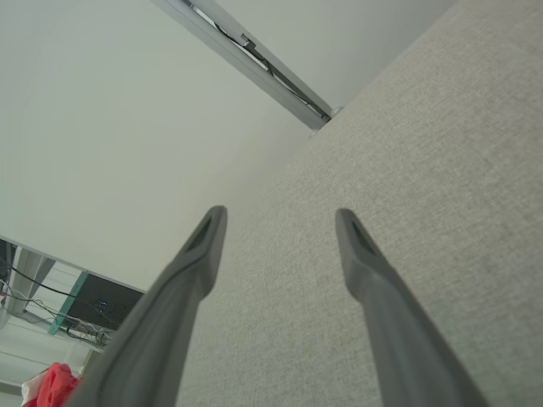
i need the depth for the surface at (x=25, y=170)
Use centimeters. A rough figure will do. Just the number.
81
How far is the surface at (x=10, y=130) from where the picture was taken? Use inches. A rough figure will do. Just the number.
29
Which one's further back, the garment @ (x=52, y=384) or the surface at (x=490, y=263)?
garment @ (x=52, y=384)
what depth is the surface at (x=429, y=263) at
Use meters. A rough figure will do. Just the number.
0.15
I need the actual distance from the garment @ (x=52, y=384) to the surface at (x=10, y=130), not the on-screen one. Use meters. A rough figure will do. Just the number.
0.66
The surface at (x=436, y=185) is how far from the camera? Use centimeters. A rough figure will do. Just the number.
17
